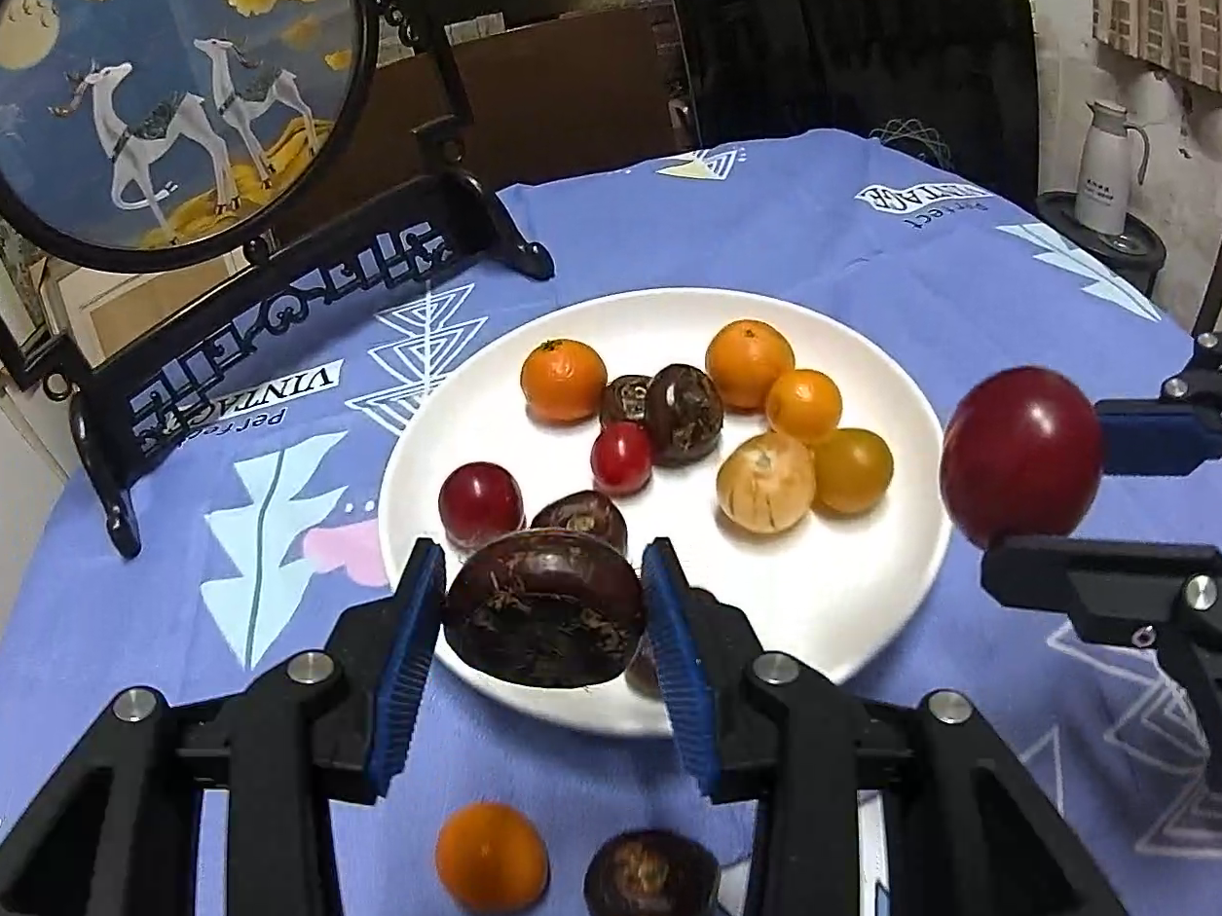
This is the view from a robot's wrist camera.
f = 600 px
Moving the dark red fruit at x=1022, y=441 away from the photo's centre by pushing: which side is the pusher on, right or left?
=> left
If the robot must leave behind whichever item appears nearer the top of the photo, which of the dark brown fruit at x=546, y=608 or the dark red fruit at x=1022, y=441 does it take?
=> the dark brown fruit
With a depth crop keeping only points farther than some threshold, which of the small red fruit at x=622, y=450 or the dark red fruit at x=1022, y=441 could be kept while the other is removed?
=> the small red fruit
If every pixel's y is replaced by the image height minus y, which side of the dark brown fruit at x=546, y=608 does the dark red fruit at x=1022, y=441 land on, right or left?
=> right
